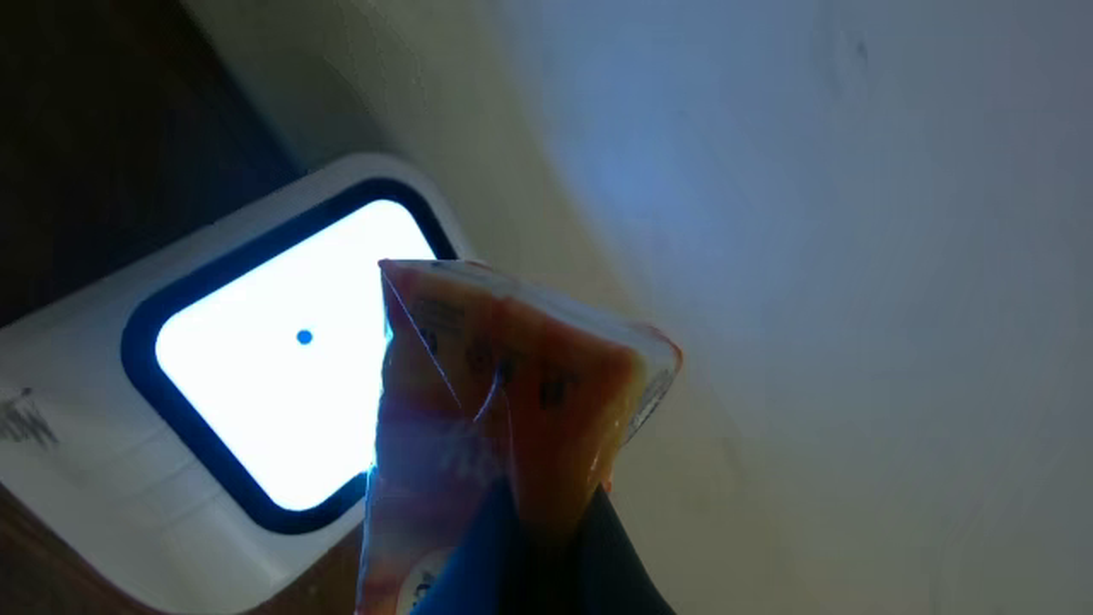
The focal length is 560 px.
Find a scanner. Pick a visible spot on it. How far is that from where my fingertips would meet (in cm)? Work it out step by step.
Where the fingertips would meet: pixel (540, 509), depth ≈ 9.5 cm
Scanner: pixel (103, 470), depth ≈ 12.8 cm
Ahead = object depth − fingertip depth = 12.8 − 9.5 = 3.3 cm
Right of the fingertips ≈ -10.2 cm
Down from the fingertips ≈ 0.4 cm
Total distance = √(ahead² + right² + down²) = √(3.3² + (-10.2)² + 0.4²) = 10.7 cm
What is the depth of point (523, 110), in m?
0.177
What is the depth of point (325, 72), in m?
0.201
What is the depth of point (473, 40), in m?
0.170
